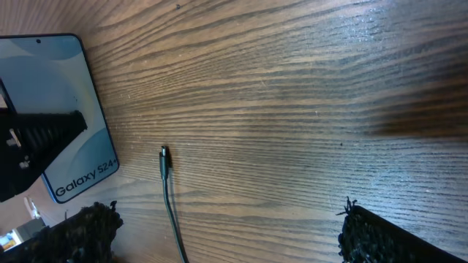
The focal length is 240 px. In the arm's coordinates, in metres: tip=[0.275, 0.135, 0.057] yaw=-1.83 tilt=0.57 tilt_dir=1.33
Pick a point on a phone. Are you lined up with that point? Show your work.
Phone: pixel (46, 77)
Going straight down, the gripper lands at: (292, 146)
Error right in the picture: about -0.222 m
Error up in the picture: about 0.025 m
Picture right, in the arm's axes = (cos(yaw), sin(yaw)) = (cos(-1.83), sin(-1.83)) = (-0.256, -0.967)
Picture up, in the arm's axes = (-sin(yaw), cos(yaw)) = (0.967, -0.256)
Move = error right * picture right + error up * picture up = -0.222 * (-0.256, -0.967) + 0.025 * (0.967, -0.256) = (0.081, 0.208) m
New position = tip + move = (0.275, 0.135) + (0.081, 0.208) = (0.356, 0.343) m
Length of the move = sqrt(0.081^2 + 0.208^2) = 0.223 m
Lined up (within 0.02 m)? 0.223 >= 0.02, so no
